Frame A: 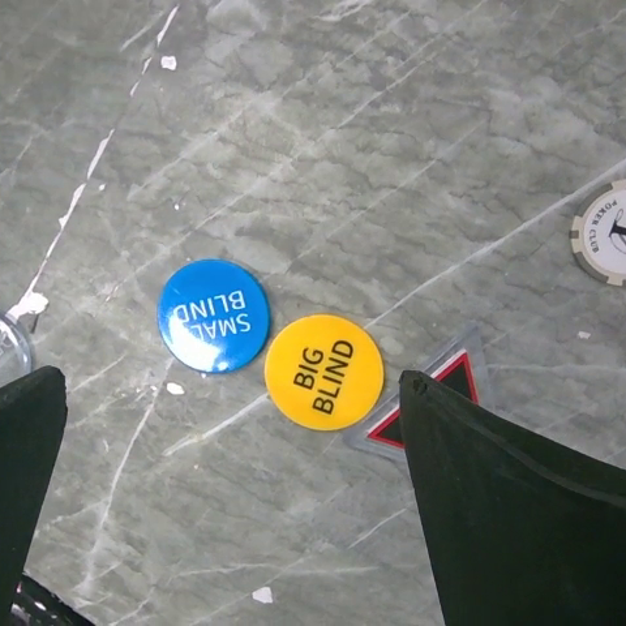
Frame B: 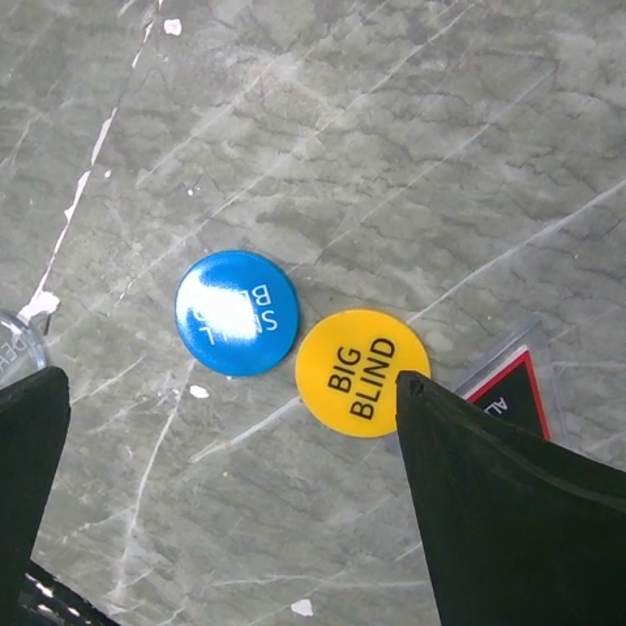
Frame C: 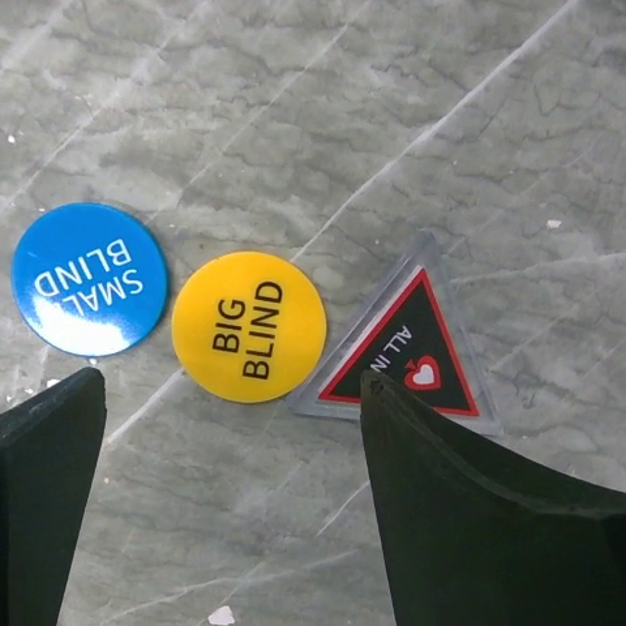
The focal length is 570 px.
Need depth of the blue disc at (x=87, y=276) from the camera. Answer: 179 mm
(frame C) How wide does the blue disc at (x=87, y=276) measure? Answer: 51 mm
